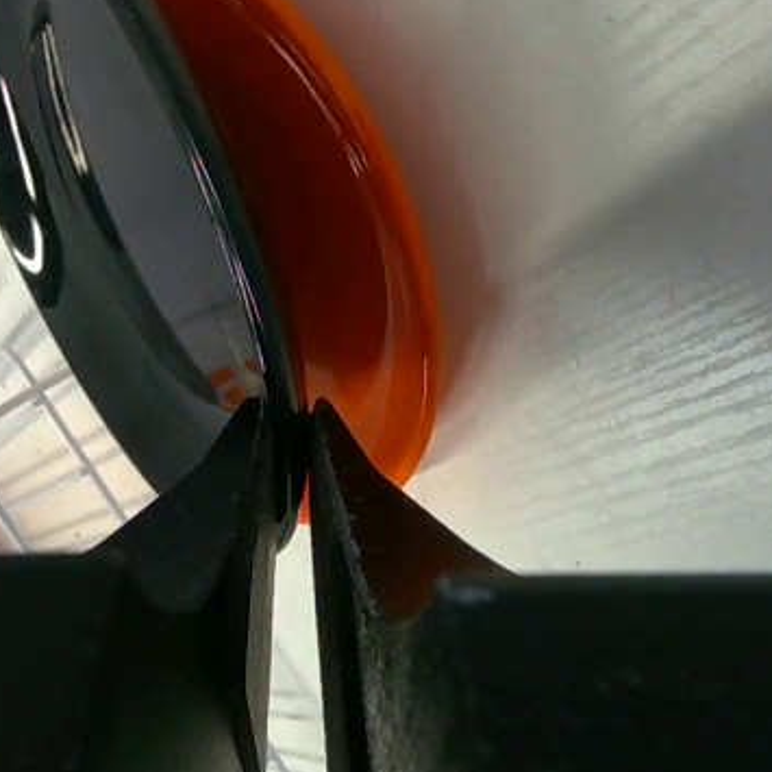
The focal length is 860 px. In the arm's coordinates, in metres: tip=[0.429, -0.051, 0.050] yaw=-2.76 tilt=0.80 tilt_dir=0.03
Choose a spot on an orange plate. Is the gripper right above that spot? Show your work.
Orange plate: pixel (331, 209)
Spot straight below the gripper: (358, 333)
Offset right in the image ≈ -0.009 m
Offset up in the image ≈ 0.022 m
Image right, in the arm's axes = (cos(yaw), sin(yaw)) = (cos(-2.76), sin(-2.76)) = (-0.928, -0.372)
Image up, in the arm's axes = (-sin(yaw), cos(yaw)) = (0.372, -0.928)
Move = offset right × image right + offset up × image up = -0.009 × (-0.928, -0.372) + 0.022 × (0.372, -0.928) = (0.017, -0.017) m
New position = tip + move = (0.429, -0.051) + (0.017, -0.017) = (0.446, -0.068) m
Length of the move = √(0.017² + (-0.017)²) = 0.024 m
Lined up (within 0.02 m)? 0.024 ≥ 0.02, so no
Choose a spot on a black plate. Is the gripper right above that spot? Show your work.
Black plate: pixel (94, 146)
Spot straight below the gripper: (358, 333)
Offset right in the image ≈ -0.055 m
Offset up in the image ≈ 0.025 m
Image right, in the arm's axes = (cos(yaw), sin(yaw)) = (cos(-2.76), sin(-2.76)) = (-0.928, -0.372)
Image up, in the arm's axes = (-sin(yaw), cos(yaw)) = (0.372, -0.928)
Move = offset right × image right + offset up × image up = -0.055 × (-0.928, -0.372) + 0.025 × (0.372, -0.928) = (0.060, -0.003) m
New position = tip + move = (0.429, -0.051) + (0.060, -0.003) = (0.489, -0.054) m
Length of the move = √(0.060² + (-0.003)²) = 0.060 m
Lined up (within 0.02 m)? 0.060 ≥ 0.02, so no
